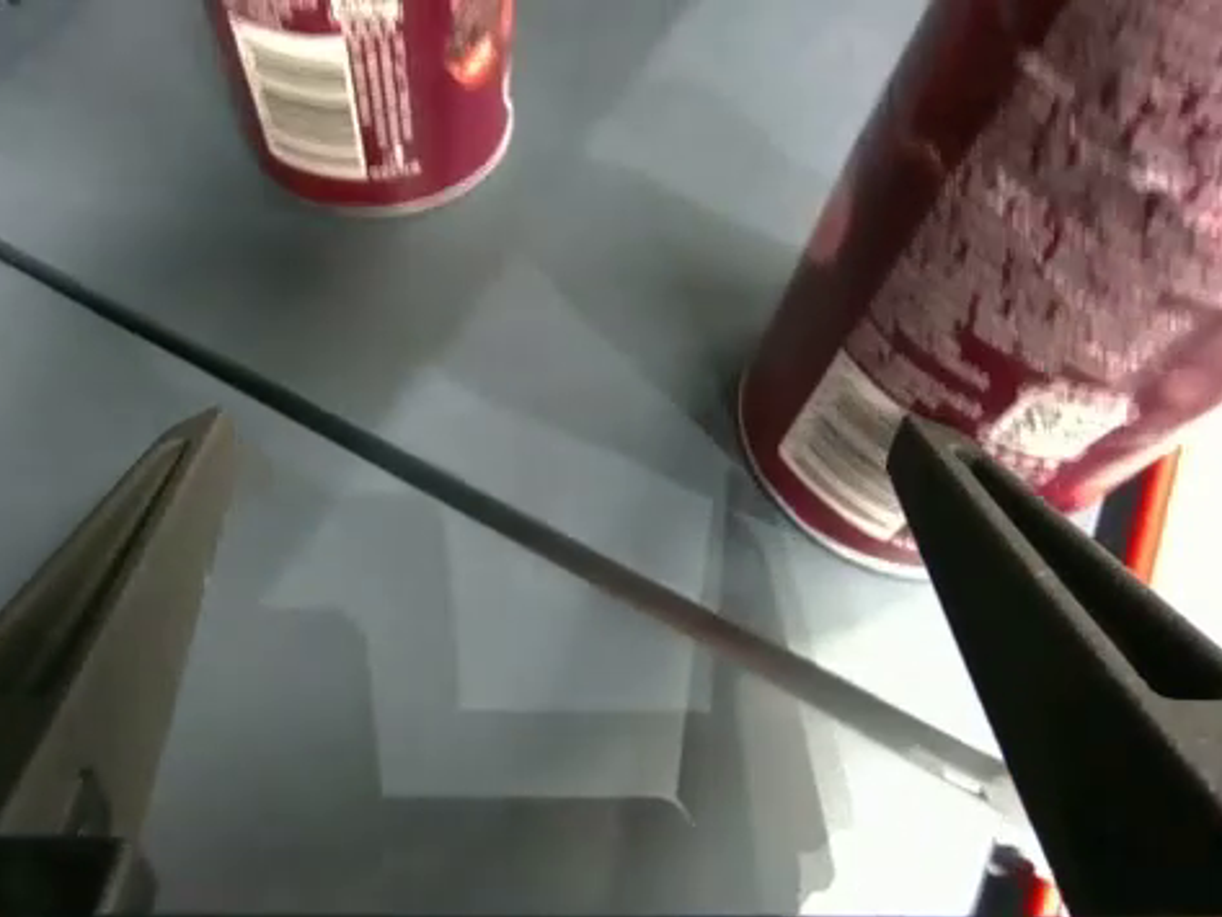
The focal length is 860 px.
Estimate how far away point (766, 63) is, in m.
0.235
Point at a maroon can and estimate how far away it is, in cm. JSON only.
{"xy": [370, 78], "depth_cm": 17.4}
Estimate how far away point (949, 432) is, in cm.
11.9
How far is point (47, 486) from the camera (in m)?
0.176
